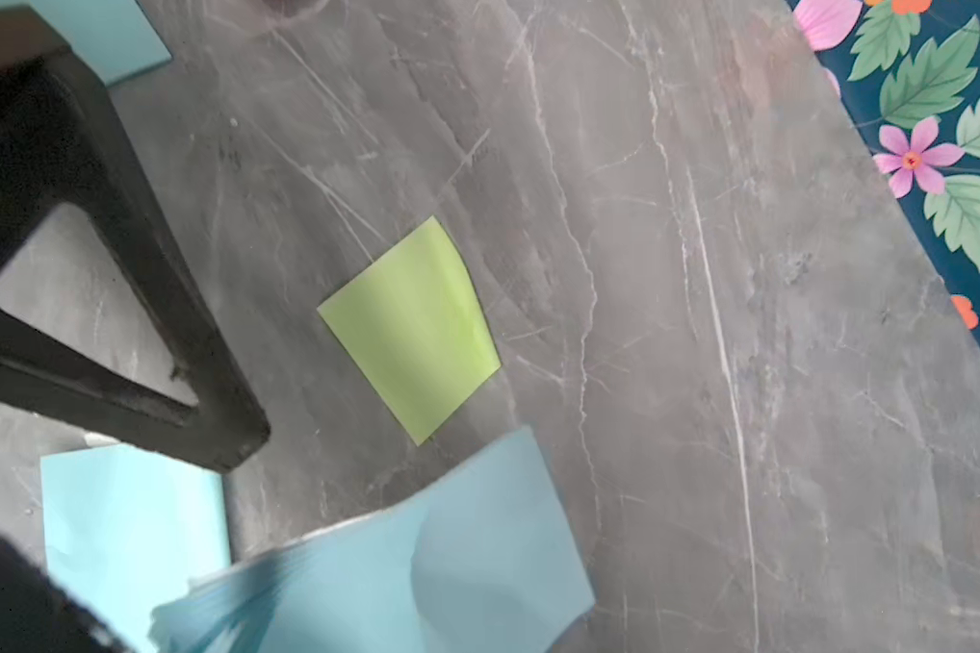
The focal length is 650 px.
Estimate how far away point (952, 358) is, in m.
0.496
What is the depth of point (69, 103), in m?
0.111
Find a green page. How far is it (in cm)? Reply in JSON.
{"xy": [415, 329], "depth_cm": 30.4}
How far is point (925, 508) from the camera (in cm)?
45.7
